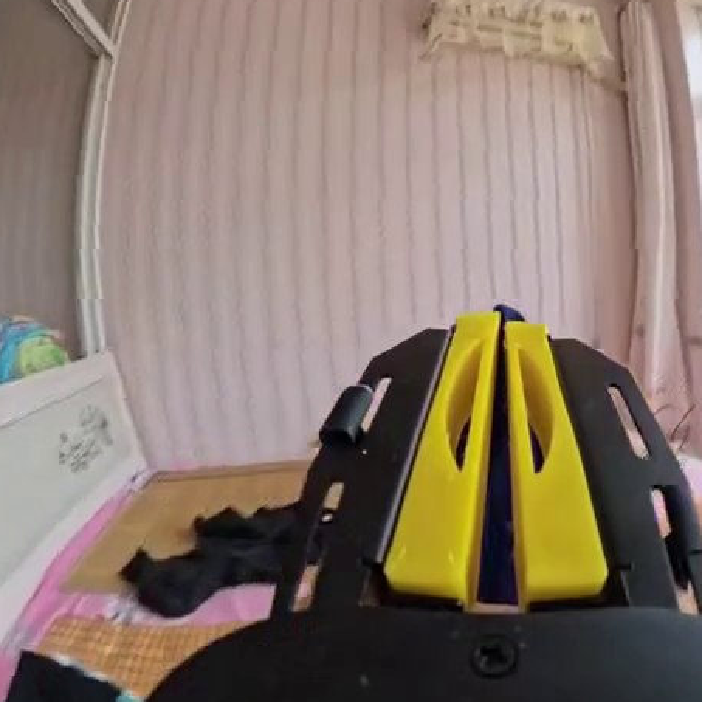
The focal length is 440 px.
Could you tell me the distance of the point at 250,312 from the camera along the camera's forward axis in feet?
7.24

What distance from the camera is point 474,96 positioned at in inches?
84.02

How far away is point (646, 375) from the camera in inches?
84.68

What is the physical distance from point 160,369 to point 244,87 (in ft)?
4.76

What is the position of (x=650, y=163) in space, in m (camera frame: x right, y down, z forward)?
(1.742, -1.155, 2.038)

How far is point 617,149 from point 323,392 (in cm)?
235.6

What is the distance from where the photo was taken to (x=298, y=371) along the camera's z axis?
2.28 meters

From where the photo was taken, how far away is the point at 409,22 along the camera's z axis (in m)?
2.03

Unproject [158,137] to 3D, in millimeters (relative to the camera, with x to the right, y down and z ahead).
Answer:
(-1046, -1016, 2035)

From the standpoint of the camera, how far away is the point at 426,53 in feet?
6.75

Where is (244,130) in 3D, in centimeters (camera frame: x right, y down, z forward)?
(-60.0, -106.3, 206.8)

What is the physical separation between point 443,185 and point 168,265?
147.7 centimetres

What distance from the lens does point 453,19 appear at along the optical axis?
6.444 feet

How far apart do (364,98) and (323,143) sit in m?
0.33

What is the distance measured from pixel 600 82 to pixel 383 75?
4.753 ft

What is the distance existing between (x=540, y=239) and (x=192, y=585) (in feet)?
7.69

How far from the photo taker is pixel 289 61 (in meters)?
2.03

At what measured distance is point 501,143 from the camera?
86.17 inches
